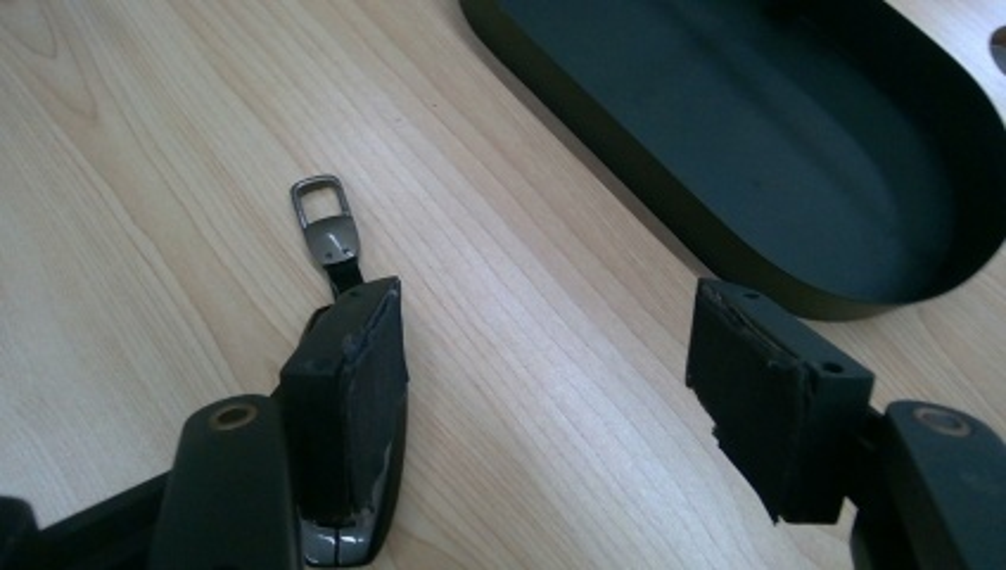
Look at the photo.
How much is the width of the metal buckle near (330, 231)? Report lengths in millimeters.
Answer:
21 millimeters
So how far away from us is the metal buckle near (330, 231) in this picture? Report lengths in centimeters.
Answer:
20.9 centimeters
